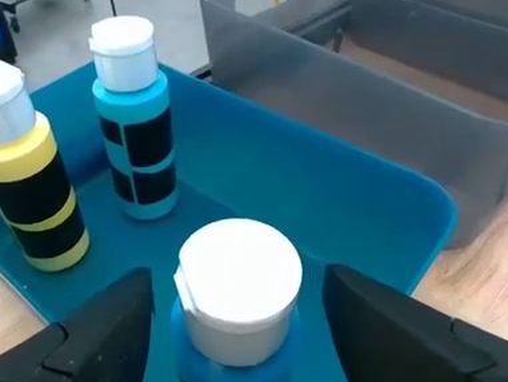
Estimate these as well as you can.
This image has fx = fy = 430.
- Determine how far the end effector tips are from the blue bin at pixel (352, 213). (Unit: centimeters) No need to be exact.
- approx. 10 centimeters
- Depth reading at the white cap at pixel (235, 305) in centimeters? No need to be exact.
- approx. 8 centimeters
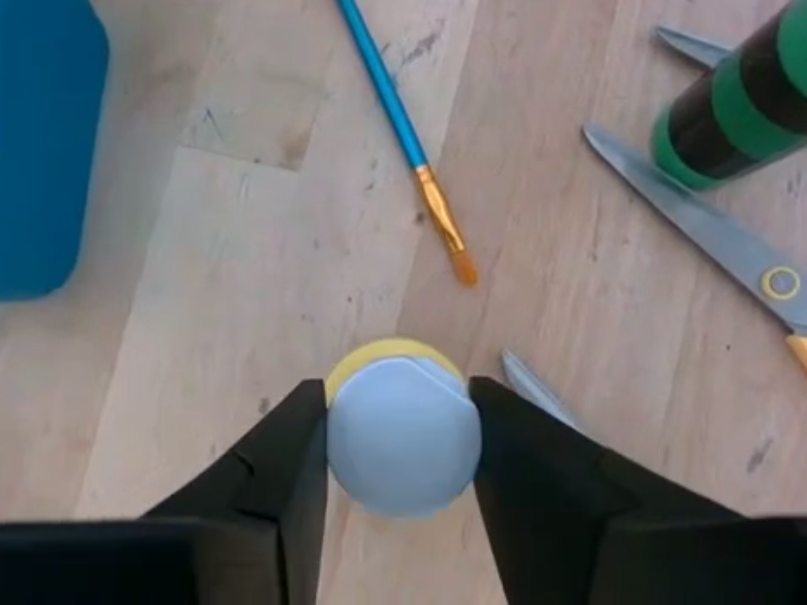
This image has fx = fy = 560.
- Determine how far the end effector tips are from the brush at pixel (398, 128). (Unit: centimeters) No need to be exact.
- approx. 11 centimeters
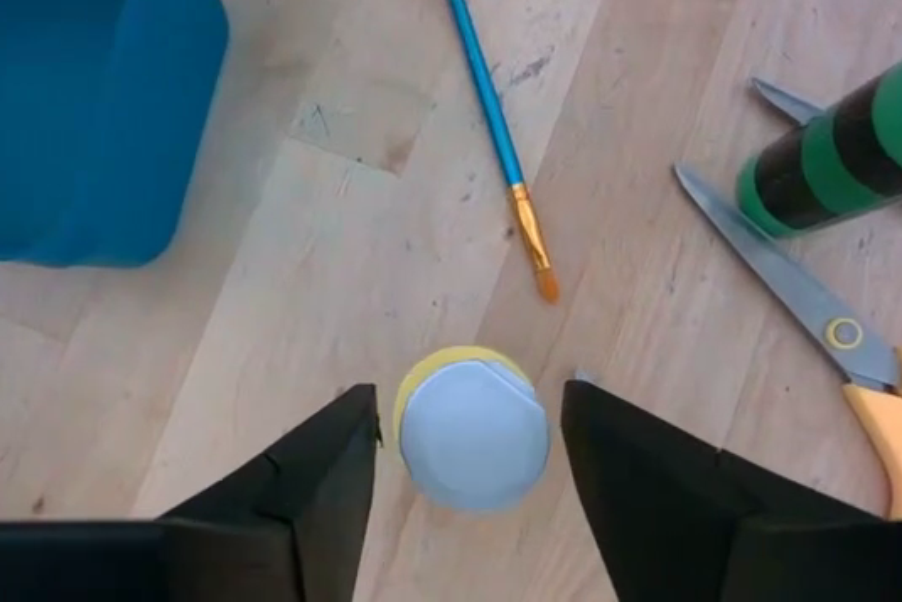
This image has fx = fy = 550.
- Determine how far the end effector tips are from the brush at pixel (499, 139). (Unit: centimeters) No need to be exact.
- approx. 12 centimeters
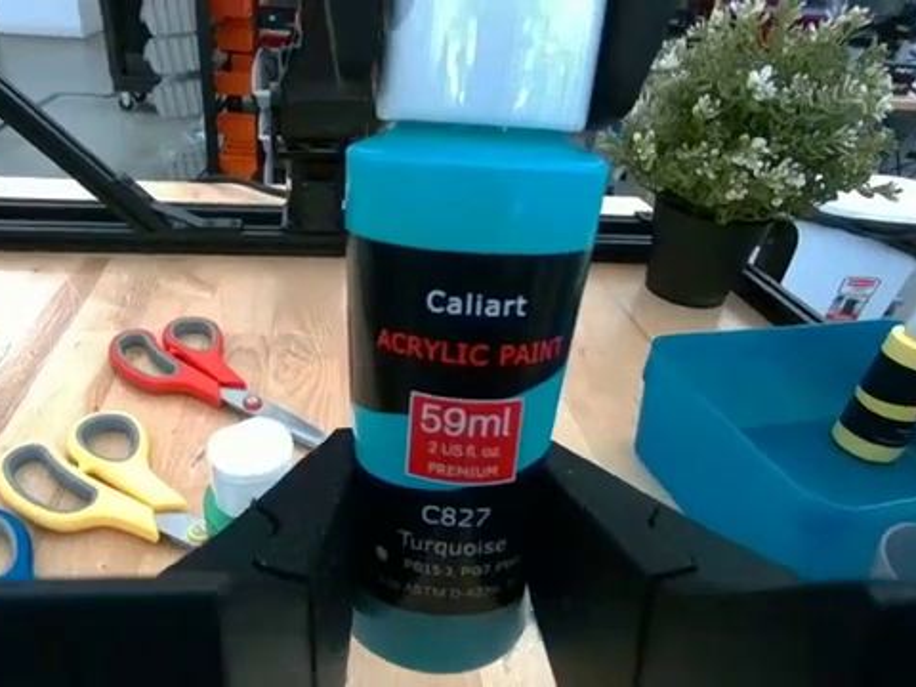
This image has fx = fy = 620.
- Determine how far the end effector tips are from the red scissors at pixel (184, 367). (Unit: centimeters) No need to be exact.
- approx. 30 centimeters
